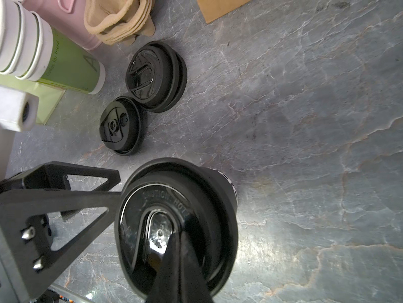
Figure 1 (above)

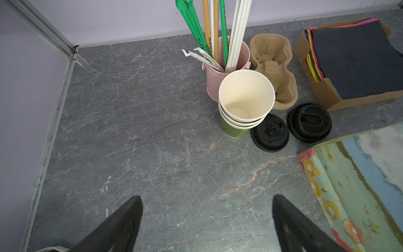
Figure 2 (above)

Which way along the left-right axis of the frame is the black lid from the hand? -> right
